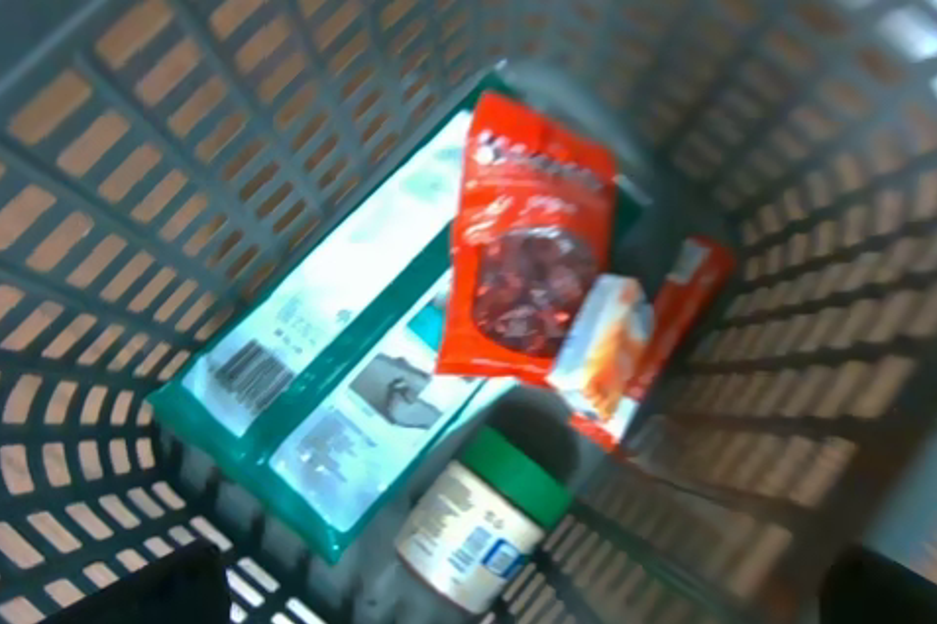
> If the red foil snack pouch at (521, 258) should be pushed away from the red-orange wrapper at (692, 285), do the fingers go on its right or left side in the camera image?
[1] left
[2] right
2
> Which of the green lid at (517, 477) or the red-orange wrapper at (692, 285) sits with a smaller gap to the image's lower border?
[1] the red-orange wrapper
[2] the green lid
2
> Would the NumPy slice img[:, :img.shape[1] // 2] include the red-orange wrapper at (692, 285)?
[1] no
[2] yes
1
> When handing tools across in bottom-to-top image order, which of the green lid at (517, 477) or the red-orange wrapper at (692, 285) passes over last?
[1] the green lid
[2] the red-orange wrapper
2
